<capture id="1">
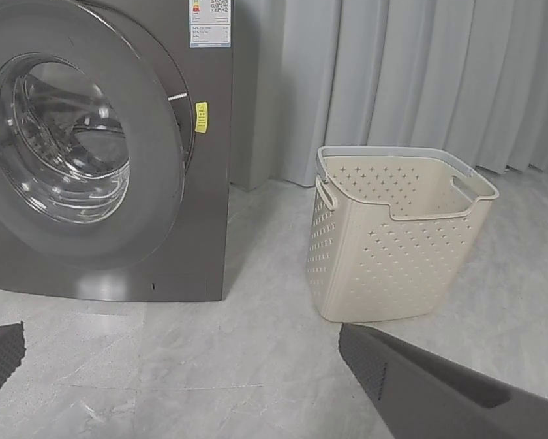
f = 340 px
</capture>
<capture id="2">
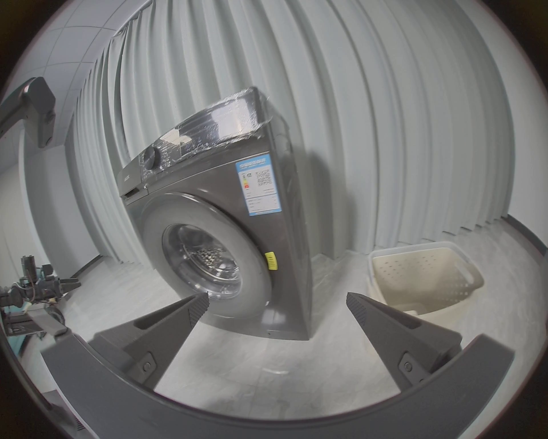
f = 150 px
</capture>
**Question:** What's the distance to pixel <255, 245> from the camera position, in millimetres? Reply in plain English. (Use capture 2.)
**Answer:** Approximately 340 millimetres.

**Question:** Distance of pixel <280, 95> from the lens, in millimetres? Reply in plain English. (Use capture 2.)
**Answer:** Looks like 618 millimetres.

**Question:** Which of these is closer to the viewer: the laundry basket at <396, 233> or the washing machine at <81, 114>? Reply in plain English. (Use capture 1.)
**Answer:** It looks like the washing machine is nearer.

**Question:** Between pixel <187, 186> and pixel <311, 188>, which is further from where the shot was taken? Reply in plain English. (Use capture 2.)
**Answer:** Pixel <311, 188>, by depth.

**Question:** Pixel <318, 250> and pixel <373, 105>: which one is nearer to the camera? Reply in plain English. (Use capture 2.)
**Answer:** Pixel <373, 105> is nearer the lens.

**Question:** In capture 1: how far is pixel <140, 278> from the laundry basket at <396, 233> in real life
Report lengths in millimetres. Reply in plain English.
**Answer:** Around 549 millimetres, point to point.

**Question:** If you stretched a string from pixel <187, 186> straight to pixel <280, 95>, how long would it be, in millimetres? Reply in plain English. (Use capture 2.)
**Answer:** Somewhere around 669 millimetres.

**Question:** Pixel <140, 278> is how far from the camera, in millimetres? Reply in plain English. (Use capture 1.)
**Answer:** Around 734 millimetres.

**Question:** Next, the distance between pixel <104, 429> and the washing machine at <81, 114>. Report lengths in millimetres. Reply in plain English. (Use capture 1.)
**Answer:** ~609 millimetres

